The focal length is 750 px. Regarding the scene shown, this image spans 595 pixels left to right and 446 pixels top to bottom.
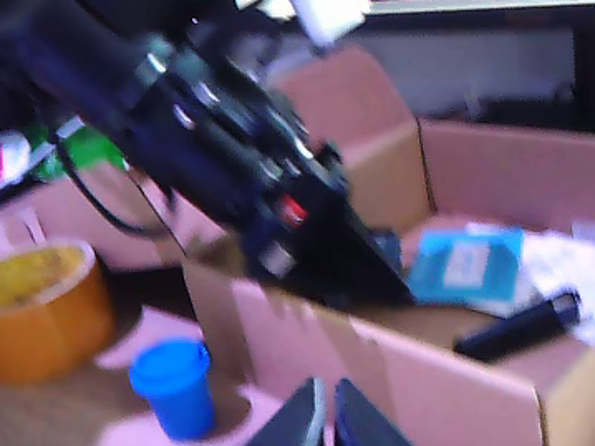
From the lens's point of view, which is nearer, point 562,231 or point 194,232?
point 194,232

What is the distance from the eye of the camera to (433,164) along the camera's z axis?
1.642 ft

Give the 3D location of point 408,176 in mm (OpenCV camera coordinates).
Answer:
(73, -31, 496)

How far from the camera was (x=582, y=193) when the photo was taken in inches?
16.87

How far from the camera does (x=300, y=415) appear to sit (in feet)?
0.371

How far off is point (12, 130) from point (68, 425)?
51.9cm

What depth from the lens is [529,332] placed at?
0.363 m

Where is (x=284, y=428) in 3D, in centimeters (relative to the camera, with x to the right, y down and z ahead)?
(-0.2, 3.0, 10.8)

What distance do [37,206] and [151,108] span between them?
227 mm

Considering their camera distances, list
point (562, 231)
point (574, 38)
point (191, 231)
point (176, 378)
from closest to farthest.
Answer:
point (176, 378) < point (191, 231) < point (562, 231) < point (574, 38)

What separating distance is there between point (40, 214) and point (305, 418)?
0.428 metres

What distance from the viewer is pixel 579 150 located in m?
0.417

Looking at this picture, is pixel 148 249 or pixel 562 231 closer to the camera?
pixel 148 249

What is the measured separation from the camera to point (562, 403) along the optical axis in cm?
25.4

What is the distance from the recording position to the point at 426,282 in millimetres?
435

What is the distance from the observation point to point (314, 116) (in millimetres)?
566

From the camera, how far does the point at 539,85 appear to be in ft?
2.116

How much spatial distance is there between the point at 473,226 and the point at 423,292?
0.283 feet

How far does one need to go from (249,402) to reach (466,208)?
8.10 inches

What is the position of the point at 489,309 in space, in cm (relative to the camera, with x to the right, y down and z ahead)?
(10.3, 4.6, 40.0)

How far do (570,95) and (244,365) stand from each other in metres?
0.395

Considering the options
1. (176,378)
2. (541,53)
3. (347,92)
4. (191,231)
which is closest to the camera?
(176,378)

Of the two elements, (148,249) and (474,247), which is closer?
(148,249)
